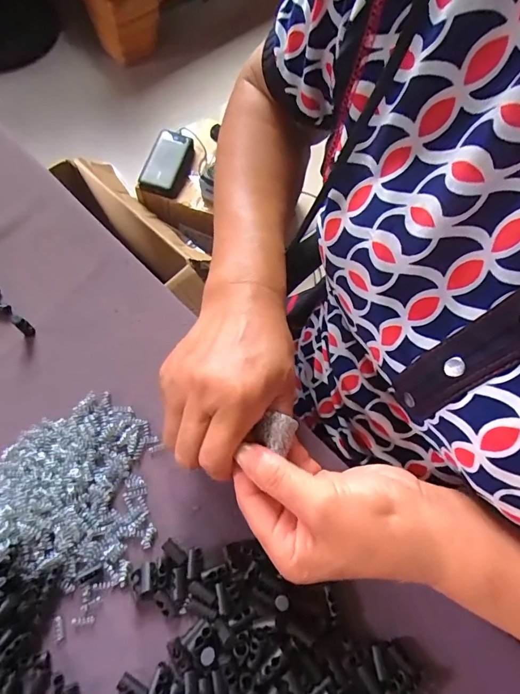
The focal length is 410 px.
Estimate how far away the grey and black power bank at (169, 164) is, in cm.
85.7
